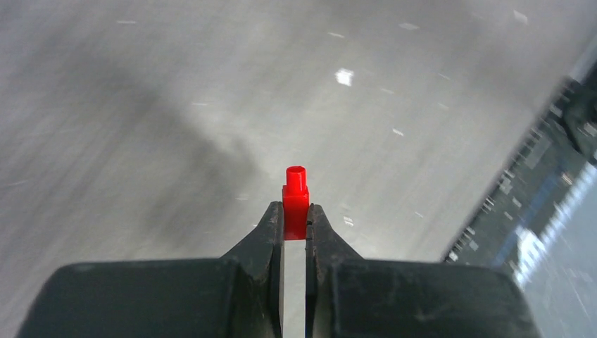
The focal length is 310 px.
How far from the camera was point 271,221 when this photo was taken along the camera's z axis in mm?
114

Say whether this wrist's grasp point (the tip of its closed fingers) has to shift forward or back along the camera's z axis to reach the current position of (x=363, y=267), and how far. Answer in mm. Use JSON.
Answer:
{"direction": "back", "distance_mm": 116}

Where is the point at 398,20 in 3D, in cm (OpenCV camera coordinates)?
(7.3, -10.9, 21.9)

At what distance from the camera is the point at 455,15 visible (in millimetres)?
240

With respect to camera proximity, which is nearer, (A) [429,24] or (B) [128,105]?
(B) [128,105]

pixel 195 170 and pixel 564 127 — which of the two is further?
pixel 564 127

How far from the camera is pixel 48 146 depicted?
149mm

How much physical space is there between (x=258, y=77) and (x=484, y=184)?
24.5 cm

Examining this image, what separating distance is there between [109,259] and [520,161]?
0.372 m

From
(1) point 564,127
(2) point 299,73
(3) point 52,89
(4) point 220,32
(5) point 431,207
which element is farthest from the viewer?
(1) point 564,127

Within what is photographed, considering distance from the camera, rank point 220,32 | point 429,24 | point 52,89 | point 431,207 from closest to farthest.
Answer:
point 52,89 < point 220,32 < point 429,24 < point 431,207

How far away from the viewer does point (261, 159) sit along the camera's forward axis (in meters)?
0.197

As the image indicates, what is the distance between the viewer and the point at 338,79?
0.685 ft

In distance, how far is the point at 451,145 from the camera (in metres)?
0.267

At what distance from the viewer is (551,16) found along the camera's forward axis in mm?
289

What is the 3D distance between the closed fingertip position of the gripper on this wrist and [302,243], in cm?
5.8

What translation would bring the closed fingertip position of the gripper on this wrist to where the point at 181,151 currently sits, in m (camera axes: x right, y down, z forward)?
(-0.065, -0.029, 0.027)

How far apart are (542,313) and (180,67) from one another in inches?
20.03

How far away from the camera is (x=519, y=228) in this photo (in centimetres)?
33.6

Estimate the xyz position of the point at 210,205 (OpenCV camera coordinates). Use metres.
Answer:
(-0.054, 0.021, 0.189)

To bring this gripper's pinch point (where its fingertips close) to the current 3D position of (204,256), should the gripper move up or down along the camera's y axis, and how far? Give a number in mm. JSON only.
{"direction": "down", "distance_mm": 37}

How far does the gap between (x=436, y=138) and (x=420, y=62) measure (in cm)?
6.5

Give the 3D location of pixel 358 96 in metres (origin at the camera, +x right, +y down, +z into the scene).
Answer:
(0.043, -0.053, 0.218)

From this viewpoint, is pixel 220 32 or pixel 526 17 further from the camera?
pixel 526 17

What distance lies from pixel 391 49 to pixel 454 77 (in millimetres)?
70

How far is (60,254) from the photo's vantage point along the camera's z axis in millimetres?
161

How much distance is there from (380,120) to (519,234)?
0.242 meters
